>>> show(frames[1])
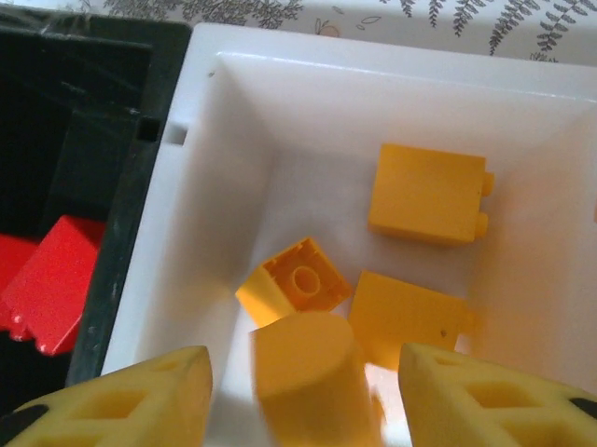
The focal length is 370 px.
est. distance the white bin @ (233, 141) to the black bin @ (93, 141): 11.7 cm
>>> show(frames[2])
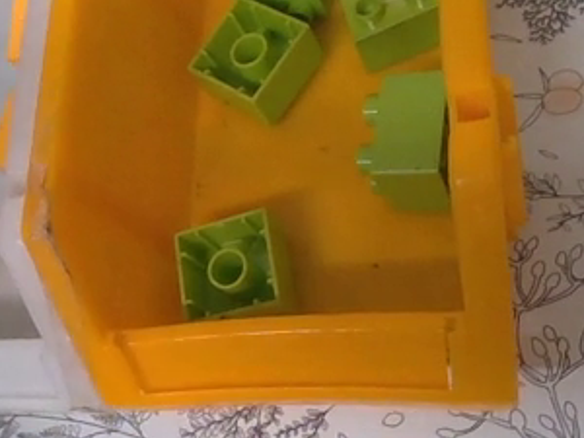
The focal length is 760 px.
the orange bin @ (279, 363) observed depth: 20.2 cm
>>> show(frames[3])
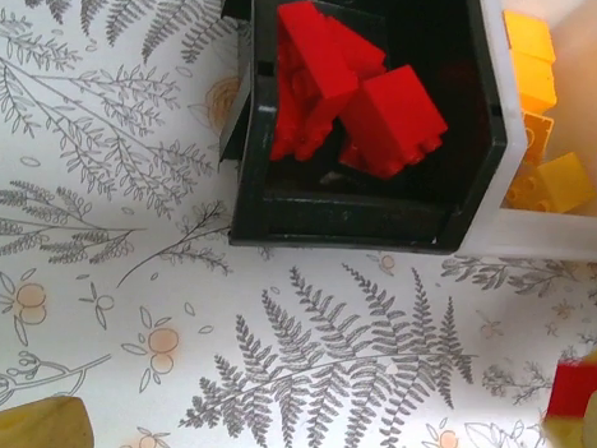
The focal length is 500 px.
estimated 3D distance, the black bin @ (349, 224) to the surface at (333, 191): 4.6 cm
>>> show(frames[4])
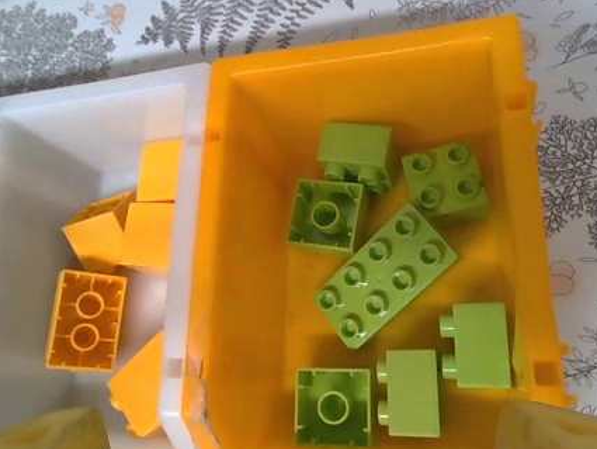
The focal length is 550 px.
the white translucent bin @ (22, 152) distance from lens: 26.9 cm
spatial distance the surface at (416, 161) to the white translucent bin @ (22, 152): 19.1 cm
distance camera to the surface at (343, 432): 22.3 cm
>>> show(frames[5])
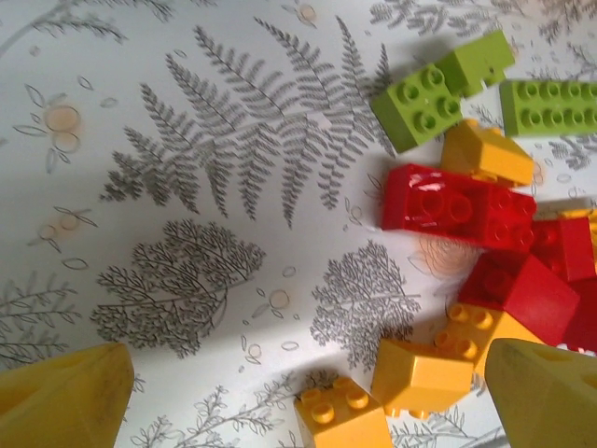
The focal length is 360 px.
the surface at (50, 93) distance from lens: 15.0 cm
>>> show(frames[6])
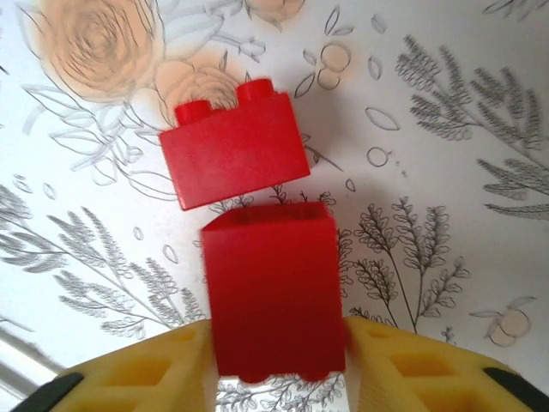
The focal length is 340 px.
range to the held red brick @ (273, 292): 8.1 cm
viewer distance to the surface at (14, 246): 12.0 cm
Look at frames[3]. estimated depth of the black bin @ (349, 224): 23.3 cm
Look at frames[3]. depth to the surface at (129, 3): 27.4 cm
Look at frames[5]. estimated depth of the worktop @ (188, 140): 16.4 cm
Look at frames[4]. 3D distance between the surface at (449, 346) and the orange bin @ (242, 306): 9.3 cm
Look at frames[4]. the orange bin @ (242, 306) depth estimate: 21.8 cm
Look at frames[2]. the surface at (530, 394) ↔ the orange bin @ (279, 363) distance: 7.2 cm
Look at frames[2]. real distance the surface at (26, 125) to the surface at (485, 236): 12.9 cm
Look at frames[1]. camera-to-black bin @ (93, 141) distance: 19.7 cm
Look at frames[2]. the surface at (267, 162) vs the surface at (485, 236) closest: the surface at (485, 236)
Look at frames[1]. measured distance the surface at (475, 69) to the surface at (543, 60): 10.4 cm
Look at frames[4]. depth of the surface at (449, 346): 23.9 cm
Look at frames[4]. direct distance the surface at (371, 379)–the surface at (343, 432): 2.5 cm
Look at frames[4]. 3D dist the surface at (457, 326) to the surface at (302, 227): 8.4 cm
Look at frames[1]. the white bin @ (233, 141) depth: 12.5 cm
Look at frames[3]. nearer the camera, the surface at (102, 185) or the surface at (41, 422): the surface at (41, 422)
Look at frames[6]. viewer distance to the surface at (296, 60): 10.0 cm
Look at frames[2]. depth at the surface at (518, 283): 22.9 cm
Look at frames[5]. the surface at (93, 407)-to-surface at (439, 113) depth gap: 10.0 cm
